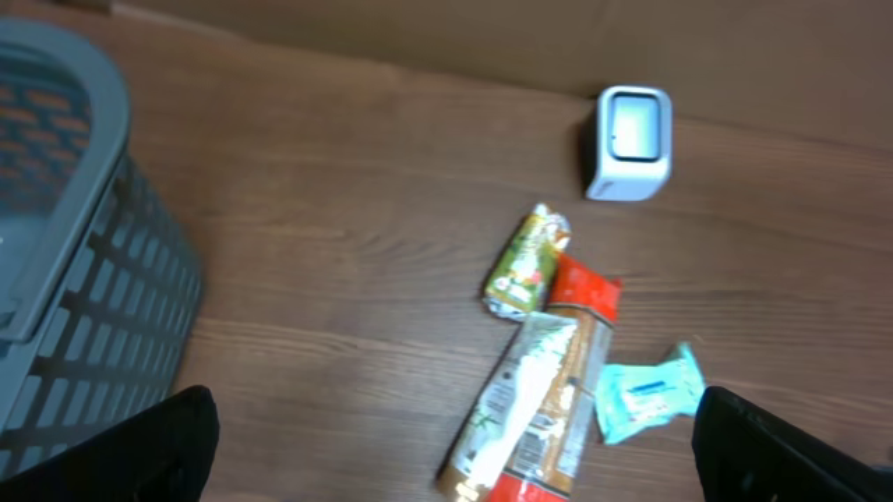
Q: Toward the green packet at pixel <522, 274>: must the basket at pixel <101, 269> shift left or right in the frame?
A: right
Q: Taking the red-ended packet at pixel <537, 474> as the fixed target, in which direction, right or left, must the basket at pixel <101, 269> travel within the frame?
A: right
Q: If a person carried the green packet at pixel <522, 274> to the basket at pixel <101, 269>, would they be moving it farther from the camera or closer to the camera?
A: closer
